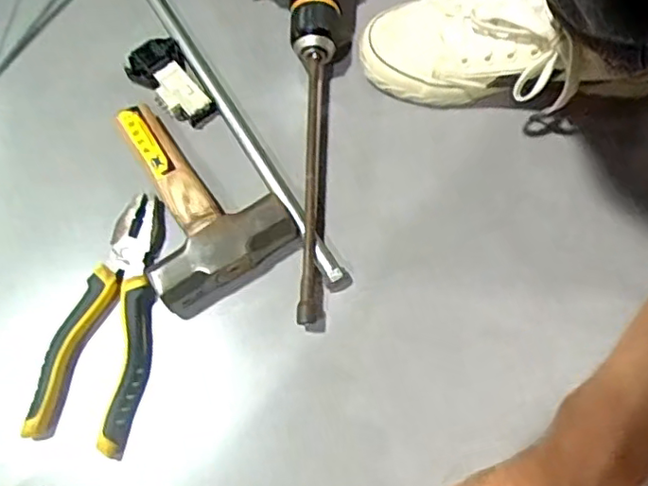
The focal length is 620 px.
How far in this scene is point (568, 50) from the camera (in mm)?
451

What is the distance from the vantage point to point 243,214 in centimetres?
46.4

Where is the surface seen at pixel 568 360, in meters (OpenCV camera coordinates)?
(0.178, 0.086, 0.450)

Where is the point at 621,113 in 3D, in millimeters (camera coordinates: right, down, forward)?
(256, -111, 529)

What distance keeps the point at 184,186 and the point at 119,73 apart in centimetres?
13.3

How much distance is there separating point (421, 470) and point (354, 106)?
0.292m

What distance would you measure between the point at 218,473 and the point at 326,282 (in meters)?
0.158

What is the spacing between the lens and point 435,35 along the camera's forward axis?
1.650ft

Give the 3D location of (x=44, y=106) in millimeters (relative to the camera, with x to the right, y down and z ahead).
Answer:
(-240, -117, 530)

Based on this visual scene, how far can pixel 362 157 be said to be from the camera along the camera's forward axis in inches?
20.01

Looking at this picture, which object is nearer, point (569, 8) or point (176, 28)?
point (569, 8)

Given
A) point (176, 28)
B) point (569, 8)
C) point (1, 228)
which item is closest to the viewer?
point (569, 8)

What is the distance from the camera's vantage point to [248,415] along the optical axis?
44.3cm

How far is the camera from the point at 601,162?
518mm

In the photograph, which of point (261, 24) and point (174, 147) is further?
point (261, 24)

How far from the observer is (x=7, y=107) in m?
0.529

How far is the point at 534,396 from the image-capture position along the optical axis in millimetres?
443

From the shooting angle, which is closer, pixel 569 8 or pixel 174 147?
pixel 569 8

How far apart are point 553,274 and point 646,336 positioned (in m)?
0.232

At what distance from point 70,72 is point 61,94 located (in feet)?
0.072

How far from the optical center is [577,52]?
0.449 meters

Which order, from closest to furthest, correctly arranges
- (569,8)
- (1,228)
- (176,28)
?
(569,8) → (1,228) → (176,28)

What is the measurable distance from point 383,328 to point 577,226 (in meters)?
0.180
